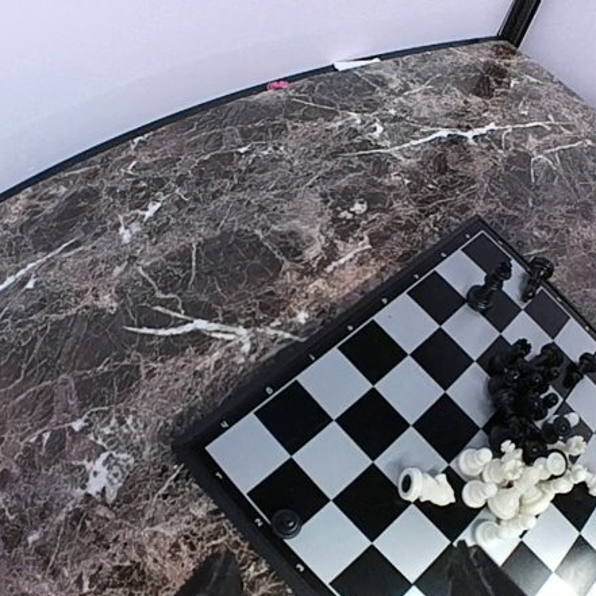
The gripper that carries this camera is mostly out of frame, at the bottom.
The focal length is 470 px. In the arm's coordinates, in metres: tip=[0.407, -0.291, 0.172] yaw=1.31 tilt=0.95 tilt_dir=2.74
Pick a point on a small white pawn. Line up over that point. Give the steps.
Small white pawn: at (418, 485)
Where the gripper would land: (292, 570)
Offset right in the image ≈ 0.063 m
Offset up in the image ≈ 0.044 m
Image right, in the arm's axes = (cos(yaw), sin(yaw)) = (cos(1.31), sin(1.31)) = (0.258, 0.966)
Image up, in the arm's axes = (-sin(yaw), cos(yaw)) = (-0.966, 0.258)
Move = offset right · image right + offset up · image up = 0.063 · (0.258, 0.966) + 0.044 · (-0.966, 0.258) = (-0.026, 0.072) m
New position = tip + move = (0.407, -0.291) + (-0.026, 0.072) = (0.381, -0.219) m
Distance to move = √((-0.026)² + 0.072²) = 0.077 m
Lined up before moving (within 0.02 m)? 0.077 ≥ 0.02, so no
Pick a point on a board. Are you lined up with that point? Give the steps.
Board: at (381, 395)
Where the gripper would land: (292, 570)
Offset right in the image ≈ 0.049 m
Offset up in the image ≈ 0.099 m
Image right, in the arm's axes = (cos(yaw), sin(yaw)) = (cos(1.31), sin(1.31)) = (0.258, 0.966)
Image up, in the arm's axes = (-sin(yaw), cos(yaw)) = (-0.966, 0.258)
Move = offset right · image right + offset up · image up = 0.049 · (0.258, 0.966) + 0.099 · (-0.966, 0.258) = (-0.083, 0.073) m
New position = tip + move = (0.407, -0.291) + (-0.083, 0.073) = (0.324, -0.218) m
Distance to move = √((-0.083)² + 0.073²) = 0.111 m
Lined up (within 0.02 m)? 0.111 ≥ 0.02, so no
